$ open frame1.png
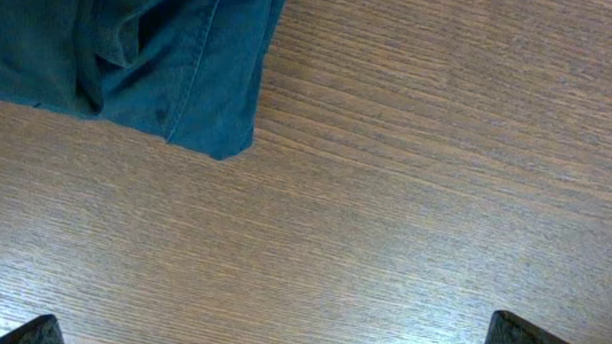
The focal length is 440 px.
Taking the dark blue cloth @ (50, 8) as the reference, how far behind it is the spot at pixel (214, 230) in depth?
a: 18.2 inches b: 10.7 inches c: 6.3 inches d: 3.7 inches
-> d
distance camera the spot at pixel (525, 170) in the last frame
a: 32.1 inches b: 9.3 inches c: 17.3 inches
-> b
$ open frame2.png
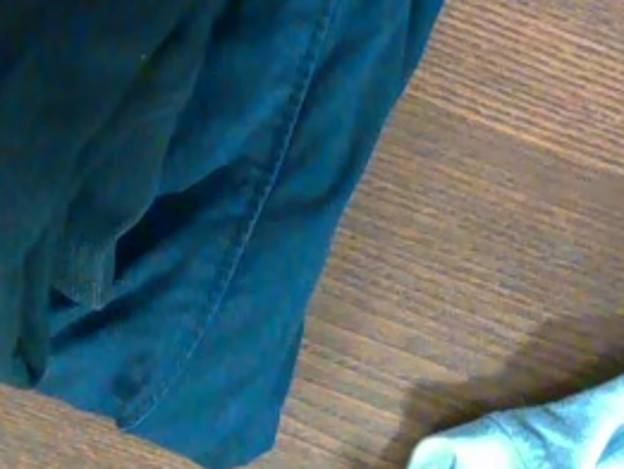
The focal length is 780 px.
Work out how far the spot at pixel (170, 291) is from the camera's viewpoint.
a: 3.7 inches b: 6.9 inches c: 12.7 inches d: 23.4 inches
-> b
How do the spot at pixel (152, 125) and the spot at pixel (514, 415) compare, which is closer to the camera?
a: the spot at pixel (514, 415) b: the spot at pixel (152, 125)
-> b
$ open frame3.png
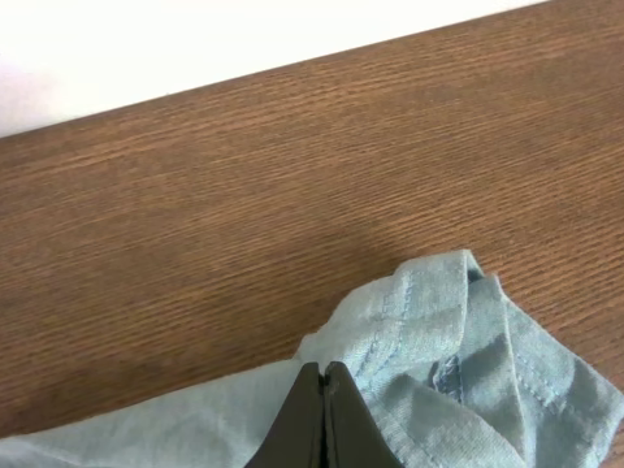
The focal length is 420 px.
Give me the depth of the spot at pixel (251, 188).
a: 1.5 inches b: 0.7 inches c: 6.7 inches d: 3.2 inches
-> c
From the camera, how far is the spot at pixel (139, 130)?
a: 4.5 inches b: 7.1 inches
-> b
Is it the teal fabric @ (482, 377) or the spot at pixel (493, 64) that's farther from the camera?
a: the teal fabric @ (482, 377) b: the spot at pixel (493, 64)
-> b
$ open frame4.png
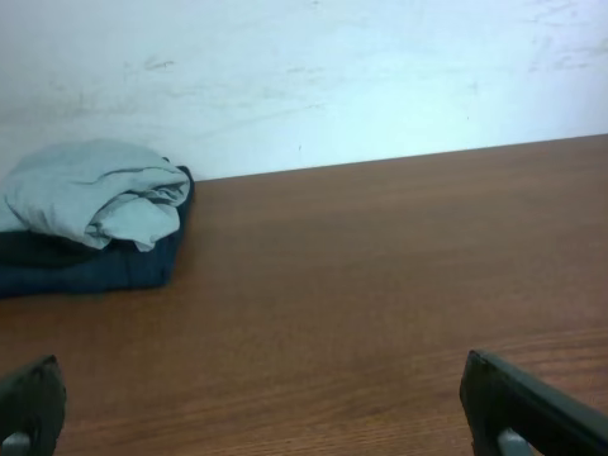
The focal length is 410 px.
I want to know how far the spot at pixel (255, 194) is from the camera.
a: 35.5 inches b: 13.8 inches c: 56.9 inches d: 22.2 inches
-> d
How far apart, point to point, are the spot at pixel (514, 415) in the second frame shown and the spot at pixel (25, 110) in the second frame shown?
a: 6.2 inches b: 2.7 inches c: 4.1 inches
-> a
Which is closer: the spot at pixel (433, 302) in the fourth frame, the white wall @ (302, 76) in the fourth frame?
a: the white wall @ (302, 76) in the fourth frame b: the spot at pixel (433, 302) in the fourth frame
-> b
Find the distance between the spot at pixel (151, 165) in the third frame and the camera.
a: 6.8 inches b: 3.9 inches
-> a
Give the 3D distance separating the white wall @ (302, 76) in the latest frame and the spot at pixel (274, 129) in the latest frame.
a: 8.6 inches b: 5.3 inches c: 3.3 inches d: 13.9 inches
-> c
